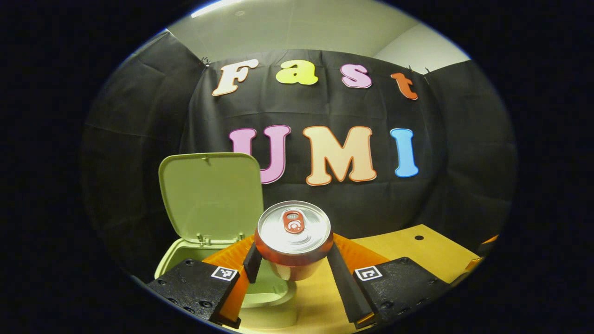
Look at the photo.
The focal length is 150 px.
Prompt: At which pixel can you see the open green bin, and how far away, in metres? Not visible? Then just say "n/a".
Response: (211, 198), 0.221 m

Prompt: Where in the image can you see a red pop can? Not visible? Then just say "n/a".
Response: (293, 236)

